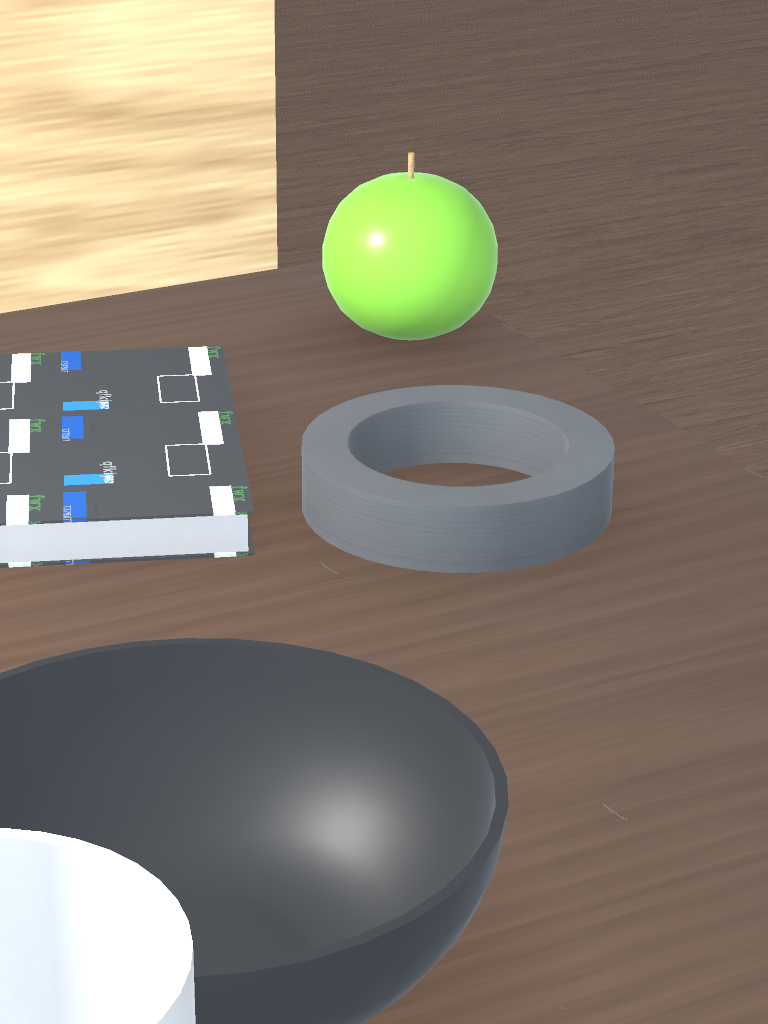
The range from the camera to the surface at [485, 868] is 53.6 centimetres.
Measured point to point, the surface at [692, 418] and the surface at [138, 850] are 257.5 centimetres apart.
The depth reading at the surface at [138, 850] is 61.7 centimetres.
